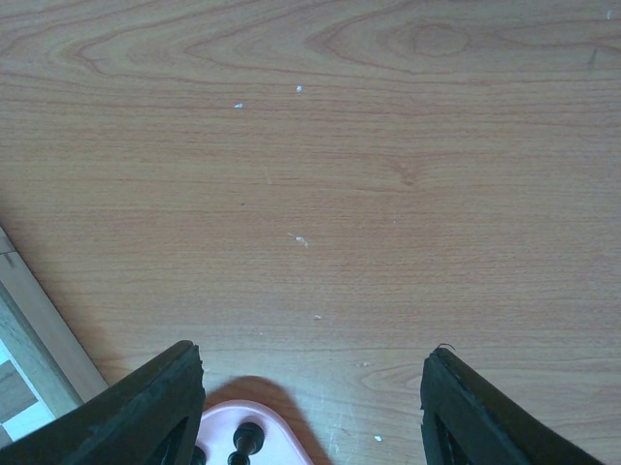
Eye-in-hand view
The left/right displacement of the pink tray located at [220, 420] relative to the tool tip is 5.9 centimeters left.
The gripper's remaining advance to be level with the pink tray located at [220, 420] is 8.8 centimeters.
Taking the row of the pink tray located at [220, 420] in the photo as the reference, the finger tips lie above it.
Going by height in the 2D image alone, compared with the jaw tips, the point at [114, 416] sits lower.
